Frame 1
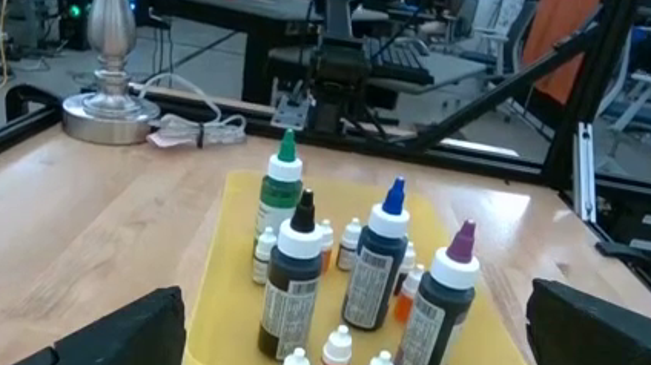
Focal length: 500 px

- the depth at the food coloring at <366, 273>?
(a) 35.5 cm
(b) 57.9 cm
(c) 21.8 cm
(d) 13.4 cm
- a
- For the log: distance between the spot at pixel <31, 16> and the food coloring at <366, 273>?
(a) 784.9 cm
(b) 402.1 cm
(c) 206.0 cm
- b
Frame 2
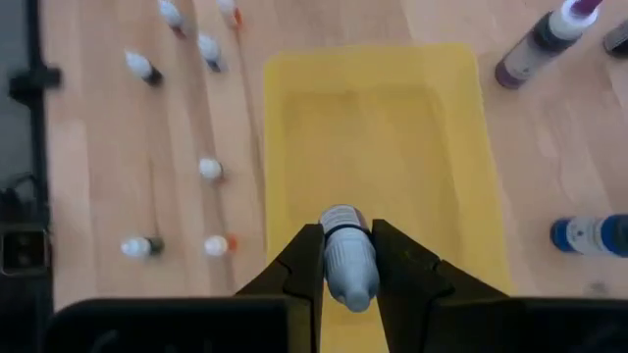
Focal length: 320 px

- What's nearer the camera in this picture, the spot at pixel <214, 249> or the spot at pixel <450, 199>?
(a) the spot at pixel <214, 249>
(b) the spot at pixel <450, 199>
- a
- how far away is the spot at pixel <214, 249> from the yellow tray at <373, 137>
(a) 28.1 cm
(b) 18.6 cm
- b
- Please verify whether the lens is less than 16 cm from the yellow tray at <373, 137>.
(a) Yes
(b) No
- b
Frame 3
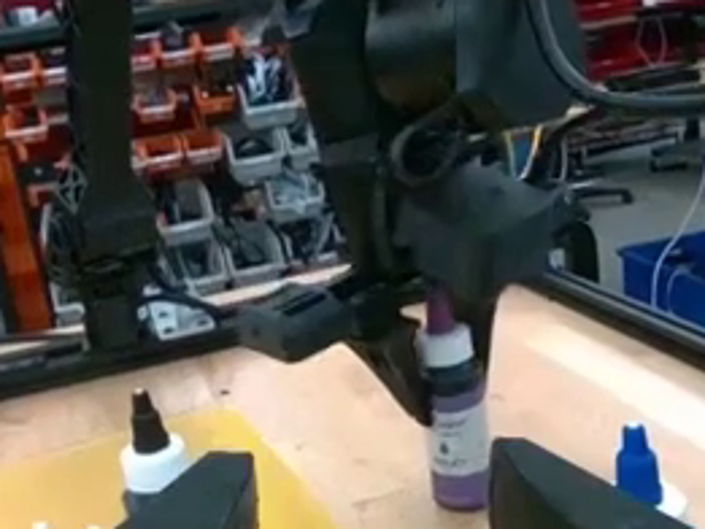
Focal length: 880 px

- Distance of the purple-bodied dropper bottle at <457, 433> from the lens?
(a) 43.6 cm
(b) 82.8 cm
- a
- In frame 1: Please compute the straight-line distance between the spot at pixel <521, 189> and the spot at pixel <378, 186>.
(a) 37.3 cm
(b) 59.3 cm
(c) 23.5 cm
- c
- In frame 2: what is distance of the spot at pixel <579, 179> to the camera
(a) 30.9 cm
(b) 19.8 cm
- a
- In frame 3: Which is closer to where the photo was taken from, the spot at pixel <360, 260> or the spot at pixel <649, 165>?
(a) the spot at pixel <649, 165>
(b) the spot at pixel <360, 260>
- b
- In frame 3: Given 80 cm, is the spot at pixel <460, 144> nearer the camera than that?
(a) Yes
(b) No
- a
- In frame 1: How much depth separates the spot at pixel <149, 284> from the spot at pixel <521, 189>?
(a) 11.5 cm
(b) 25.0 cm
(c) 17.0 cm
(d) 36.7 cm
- d
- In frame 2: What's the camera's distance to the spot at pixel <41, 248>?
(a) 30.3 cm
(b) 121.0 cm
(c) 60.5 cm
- a
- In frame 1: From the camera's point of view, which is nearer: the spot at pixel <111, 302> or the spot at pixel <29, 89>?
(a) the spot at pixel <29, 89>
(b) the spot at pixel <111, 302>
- b
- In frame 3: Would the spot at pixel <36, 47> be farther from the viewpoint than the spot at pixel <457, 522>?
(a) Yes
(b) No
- a
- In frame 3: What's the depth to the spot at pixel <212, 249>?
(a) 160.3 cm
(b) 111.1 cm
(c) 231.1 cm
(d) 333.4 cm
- c
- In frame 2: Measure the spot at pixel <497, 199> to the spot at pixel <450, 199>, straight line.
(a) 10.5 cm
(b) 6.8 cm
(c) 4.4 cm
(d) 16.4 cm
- c
